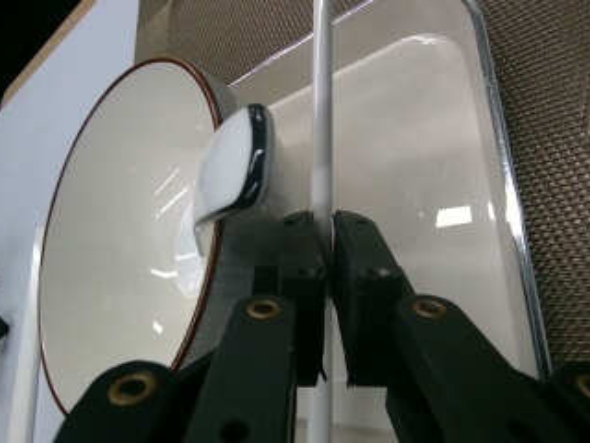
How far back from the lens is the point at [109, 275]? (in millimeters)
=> approximately 169 mm
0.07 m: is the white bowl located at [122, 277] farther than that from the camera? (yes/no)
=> yes
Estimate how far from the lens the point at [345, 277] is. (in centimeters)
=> approximately 8.2 cm
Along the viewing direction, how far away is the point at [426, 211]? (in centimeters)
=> approximately 12.9 cm
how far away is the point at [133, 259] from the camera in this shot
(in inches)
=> approximately 6.9 in
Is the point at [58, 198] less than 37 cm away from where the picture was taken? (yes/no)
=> yes
